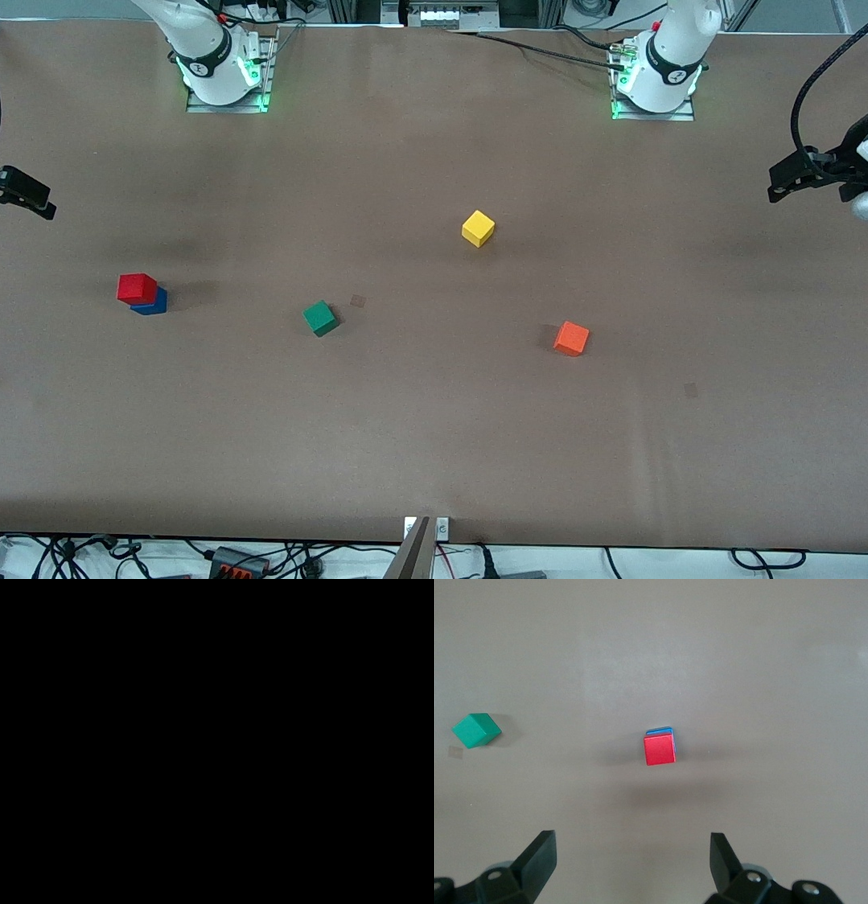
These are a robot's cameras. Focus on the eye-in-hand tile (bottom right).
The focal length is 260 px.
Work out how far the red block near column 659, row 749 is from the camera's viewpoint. The camera is 44.7 cm from the red block near column 659, row 749.
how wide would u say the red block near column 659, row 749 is I'd put it at 4.8 cm.
